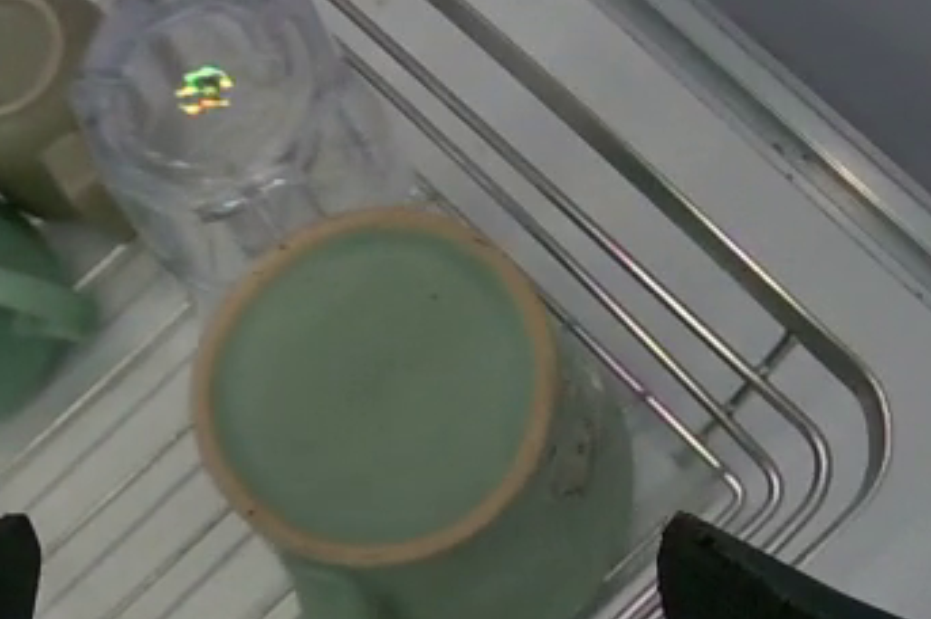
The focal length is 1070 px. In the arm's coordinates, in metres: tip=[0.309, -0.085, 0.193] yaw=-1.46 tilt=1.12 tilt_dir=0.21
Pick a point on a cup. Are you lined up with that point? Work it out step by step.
Cup: pixel (6, 55)
Going straight down, the gripper lands at: (401, 557)
Error right in the picture: about -0.121 m
Error up in the picture: about 0.149 m
Picture right, in the arm's axes = (cos(yaw), sin(yaw)) = (cos(-1.46), sin(-1.46)) = (0.111, -0.994)
Picture up, in the arm's axes = (-sin(yaw), cos(yaw)) = (0.994, 0.111)
Move = error right * picture right + error up * picture up = -0.121 * (0.111, -0.994) + 0.149 * (0.994, 0.111) = (0.135, 0.137) m
New position = tip + move = (0.309, -0.085) + (0.135, 0.137) = (0.444, 0.052) m
Distance to move = sqrt(0.135^2 + 0.137^2) = 0.192 m
Lined up (within 0.02 m)? 0.192 >= 0.02, so no
